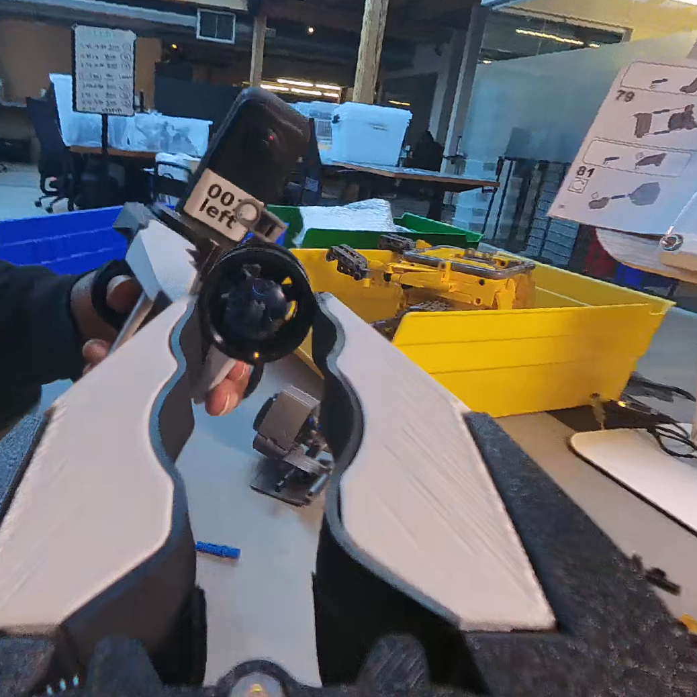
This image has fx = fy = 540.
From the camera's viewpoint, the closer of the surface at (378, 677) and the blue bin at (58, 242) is the surface at (378, 677).
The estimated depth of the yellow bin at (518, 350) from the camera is 17.9 in.
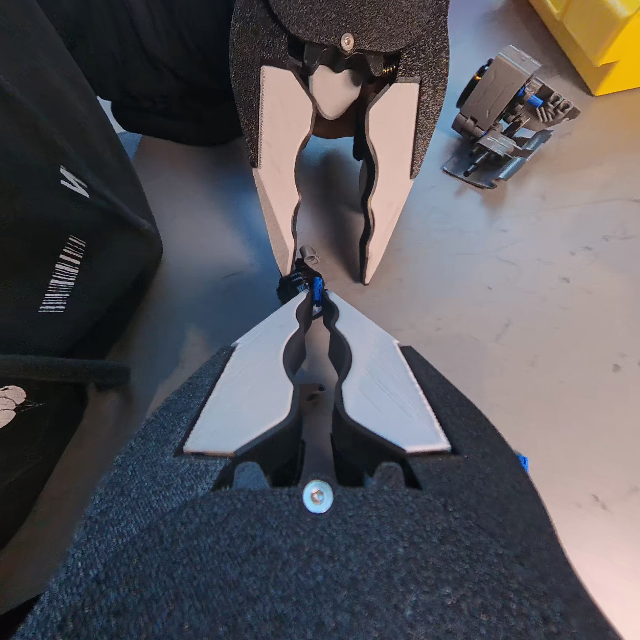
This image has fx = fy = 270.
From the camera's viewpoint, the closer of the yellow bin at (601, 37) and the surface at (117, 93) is the yellow bin at (601, 37).
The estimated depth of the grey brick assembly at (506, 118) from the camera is 7.8 in.
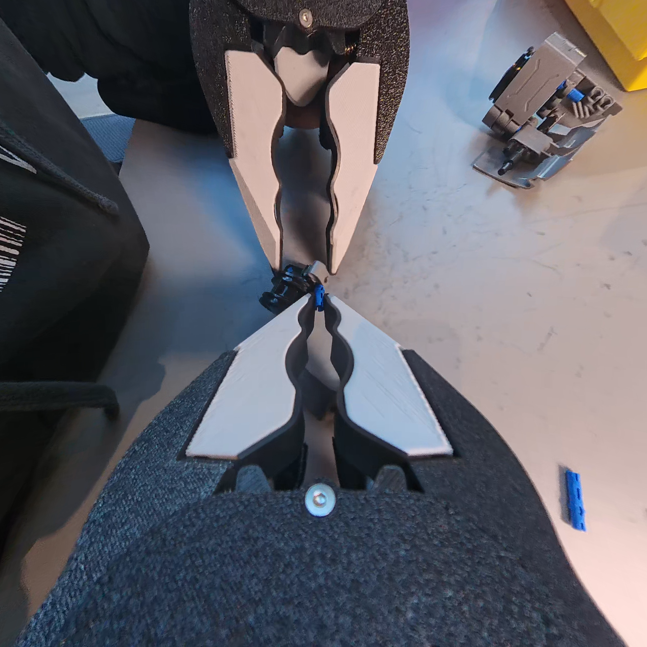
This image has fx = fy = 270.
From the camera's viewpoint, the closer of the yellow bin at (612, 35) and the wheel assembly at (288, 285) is the wheel assembly.
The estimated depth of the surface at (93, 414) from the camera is 6.8 in.
